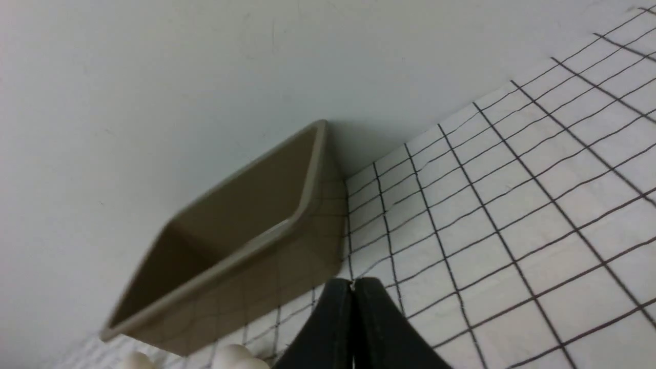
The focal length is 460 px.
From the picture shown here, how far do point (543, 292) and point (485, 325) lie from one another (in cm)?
4.4

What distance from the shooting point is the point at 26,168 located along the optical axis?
657mm

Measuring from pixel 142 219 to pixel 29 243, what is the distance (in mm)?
200

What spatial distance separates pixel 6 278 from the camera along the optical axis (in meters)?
0.77

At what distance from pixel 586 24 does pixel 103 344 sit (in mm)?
825

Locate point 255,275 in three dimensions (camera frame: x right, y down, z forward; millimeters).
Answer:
(-81, 82, 458)

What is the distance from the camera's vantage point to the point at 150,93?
58.8cm

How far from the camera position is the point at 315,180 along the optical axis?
0.46 m

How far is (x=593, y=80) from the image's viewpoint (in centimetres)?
45.7

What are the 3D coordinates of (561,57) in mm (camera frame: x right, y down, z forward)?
(250, -151, 524)

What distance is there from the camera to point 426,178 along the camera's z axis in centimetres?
50.8

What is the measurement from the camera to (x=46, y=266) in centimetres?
75.6

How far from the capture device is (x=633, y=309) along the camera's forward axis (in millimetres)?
264

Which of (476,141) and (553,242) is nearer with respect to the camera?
(553,242)

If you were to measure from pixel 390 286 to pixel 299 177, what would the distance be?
9.93 inches

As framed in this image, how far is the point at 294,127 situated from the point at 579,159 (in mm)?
342

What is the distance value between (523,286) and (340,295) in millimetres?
257

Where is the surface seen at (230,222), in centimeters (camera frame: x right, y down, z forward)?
(-15.3, 4.3, 66.2)

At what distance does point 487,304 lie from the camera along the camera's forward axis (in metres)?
0.33

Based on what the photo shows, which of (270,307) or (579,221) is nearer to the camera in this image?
(579,221)

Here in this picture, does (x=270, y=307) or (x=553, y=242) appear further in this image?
(x=270, y=307)

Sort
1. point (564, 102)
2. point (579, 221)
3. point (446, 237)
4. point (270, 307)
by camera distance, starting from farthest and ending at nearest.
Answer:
point (270, 307) > point (564, 102) > point (446, 237) > point (579, 221)

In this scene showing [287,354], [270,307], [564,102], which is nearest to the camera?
[287,354]
